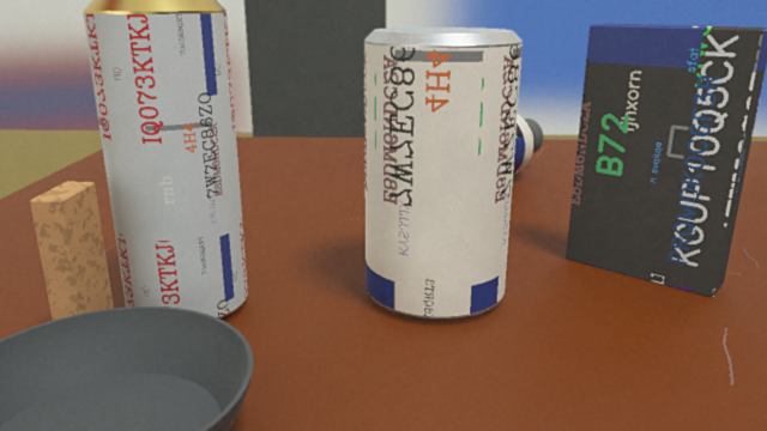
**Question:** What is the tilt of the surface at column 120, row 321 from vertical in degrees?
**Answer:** 19

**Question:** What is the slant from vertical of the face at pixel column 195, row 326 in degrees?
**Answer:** 19

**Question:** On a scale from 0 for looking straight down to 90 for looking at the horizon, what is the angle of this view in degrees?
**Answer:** 71

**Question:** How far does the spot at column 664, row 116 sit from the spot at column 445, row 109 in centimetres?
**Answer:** 11.8

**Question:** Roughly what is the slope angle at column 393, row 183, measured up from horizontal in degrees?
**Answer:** 90

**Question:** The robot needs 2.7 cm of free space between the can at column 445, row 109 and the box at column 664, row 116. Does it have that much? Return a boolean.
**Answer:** true

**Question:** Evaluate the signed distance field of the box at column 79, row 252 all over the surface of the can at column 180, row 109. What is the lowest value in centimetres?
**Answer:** 0.7

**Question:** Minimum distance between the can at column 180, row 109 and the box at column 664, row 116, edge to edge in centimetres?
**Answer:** 17.0

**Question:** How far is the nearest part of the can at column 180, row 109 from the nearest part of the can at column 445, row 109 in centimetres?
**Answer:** 5.5

